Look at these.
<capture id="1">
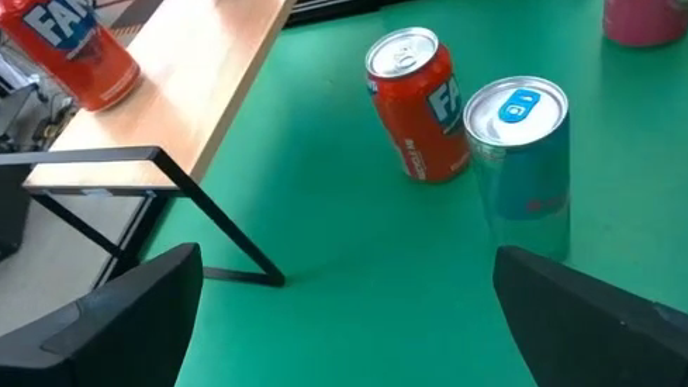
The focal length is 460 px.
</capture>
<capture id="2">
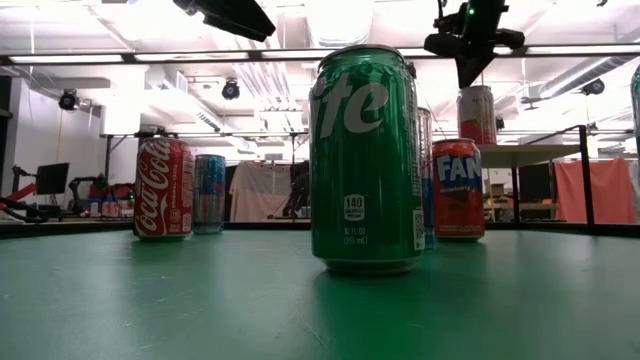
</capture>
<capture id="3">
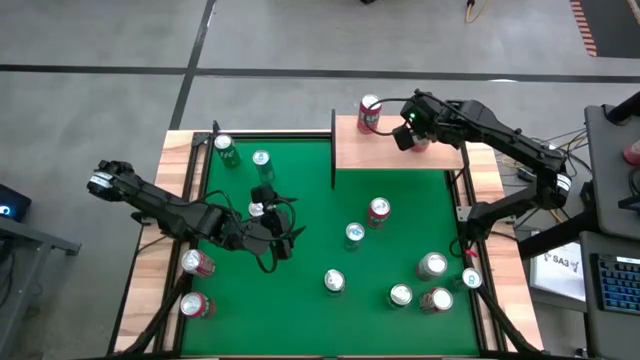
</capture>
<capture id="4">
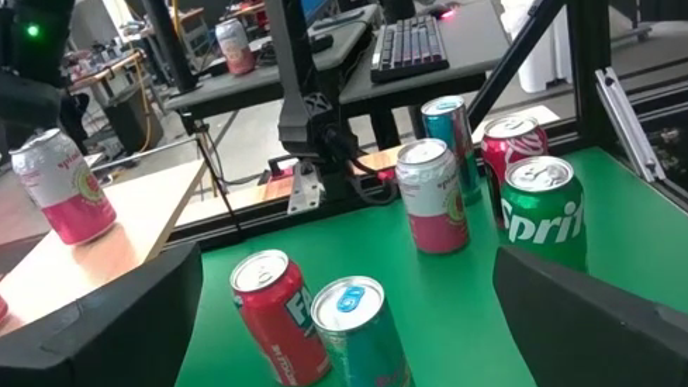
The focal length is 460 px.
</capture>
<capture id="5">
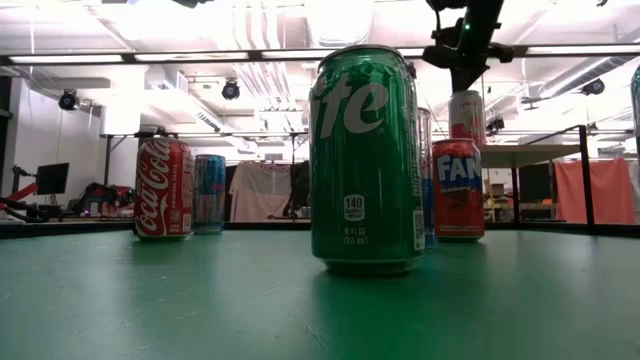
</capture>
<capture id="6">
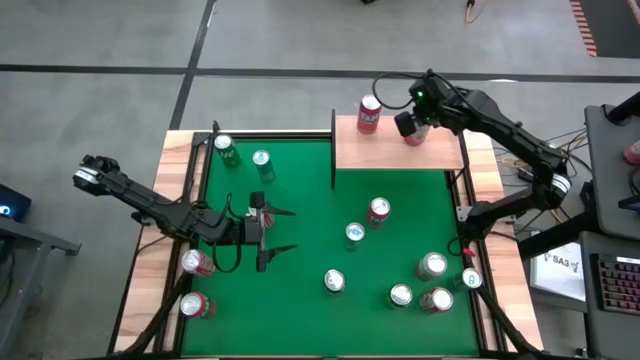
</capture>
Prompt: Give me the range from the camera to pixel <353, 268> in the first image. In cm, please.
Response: 38.7

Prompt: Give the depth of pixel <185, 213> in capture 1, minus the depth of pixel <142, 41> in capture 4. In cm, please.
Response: -426.2

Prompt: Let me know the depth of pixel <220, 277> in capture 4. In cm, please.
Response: 63.3

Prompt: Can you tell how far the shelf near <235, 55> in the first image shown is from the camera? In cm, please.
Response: 37.2

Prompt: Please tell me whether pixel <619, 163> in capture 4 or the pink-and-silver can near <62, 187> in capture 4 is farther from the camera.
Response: pixel <619, 163> in capture 4

